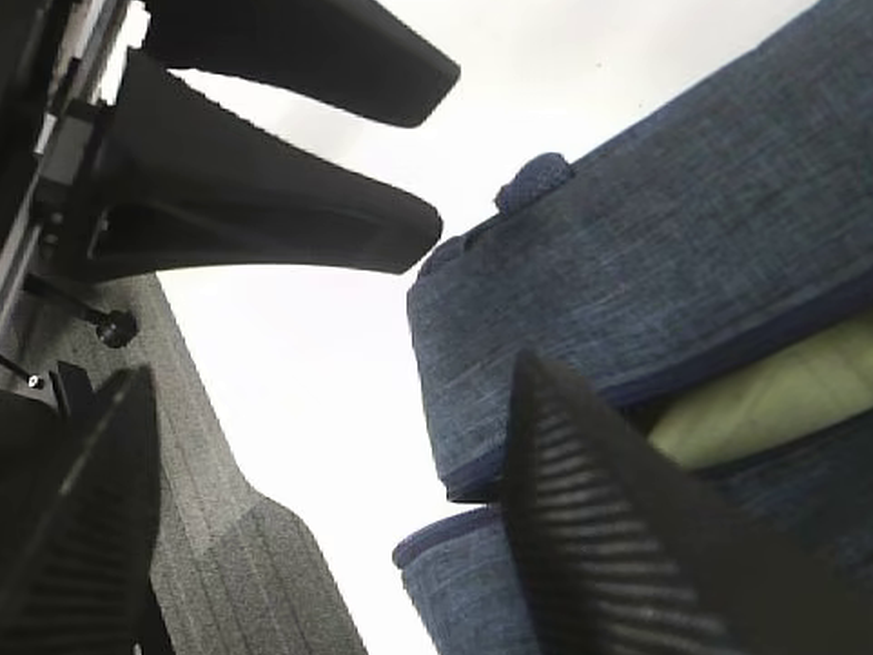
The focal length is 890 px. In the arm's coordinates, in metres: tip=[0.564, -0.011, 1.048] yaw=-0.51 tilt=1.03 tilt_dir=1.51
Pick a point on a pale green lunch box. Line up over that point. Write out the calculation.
Pale green lunch box: pixel (788, 394)
Where the gripper would land: (760, 573)
Gap right in the picture ~ 0.044 m
Gap up in the picture ~ 0.019 m
Picture right, in the arm's axes = (cos(yaw), sin(yaw)) = (cos(-0.51), sin(-0.51)) = (0.873, -0.488)
Picture up, in the arm's axes = (-sin(yaw), cos(yaw)) = (0.488, 0.873)
Move = gap right * picture right + gap up * picture up = 0.044 * (0.873, -0.488) + 0.019 * (0.488, 0.873) = (0.048, -0.005) m
New position = tip + move = (0.564, -0.011) + (0.048, -0.005) = (0.612, -0.016) m
Length of the move = sqrt(0.048**2 + (-0.005)**2) = 0.048 m
Lined up before the move (within 0.02 m)? 0.048 >= 0.02, so no
